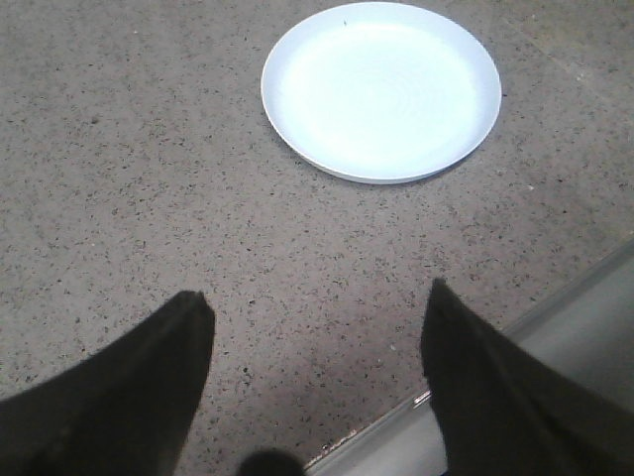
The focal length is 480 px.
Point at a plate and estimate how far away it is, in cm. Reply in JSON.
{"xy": [381, 91], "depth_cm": 39.1}
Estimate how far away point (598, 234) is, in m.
0.329
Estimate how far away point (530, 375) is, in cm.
8.0
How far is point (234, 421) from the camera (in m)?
0.275
